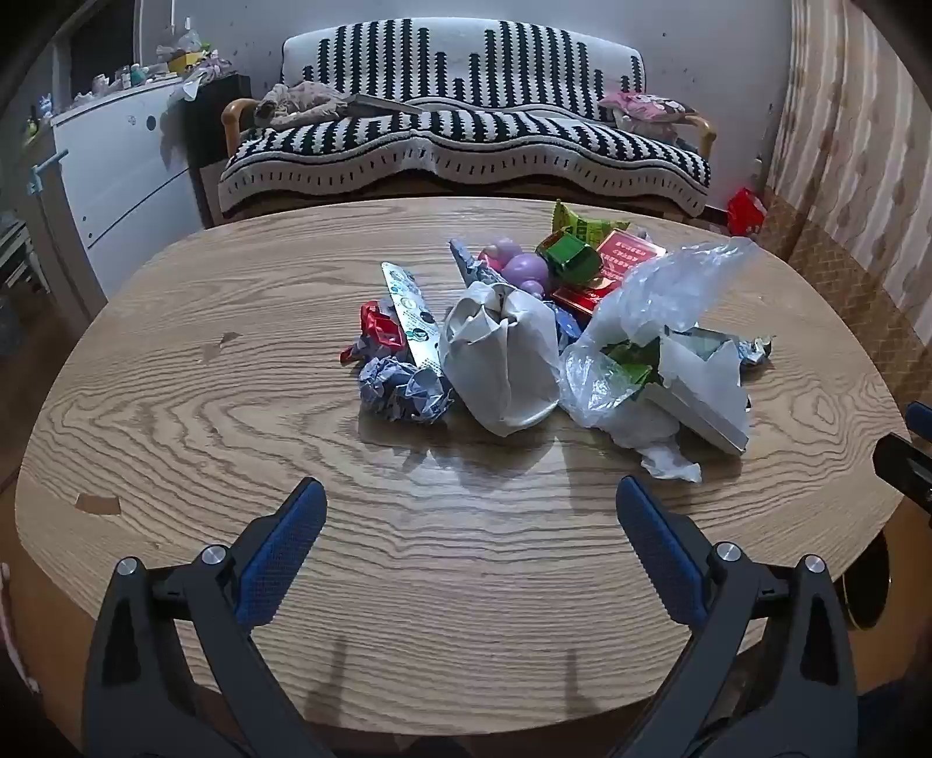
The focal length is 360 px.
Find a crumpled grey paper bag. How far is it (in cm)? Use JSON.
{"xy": [500, 362], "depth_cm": 17.9}
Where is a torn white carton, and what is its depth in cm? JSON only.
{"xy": [704, 397], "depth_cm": 17.8}
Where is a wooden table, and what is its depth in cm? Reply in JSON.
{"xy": [175, 409], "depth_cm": 20.6}
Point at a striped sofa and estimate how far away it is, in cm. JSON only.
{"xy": [466, 134], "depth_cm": 83.8}
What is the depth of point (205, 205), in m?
1.195
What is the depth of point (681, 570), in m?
0.063
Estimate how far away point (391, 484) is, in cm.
18.5
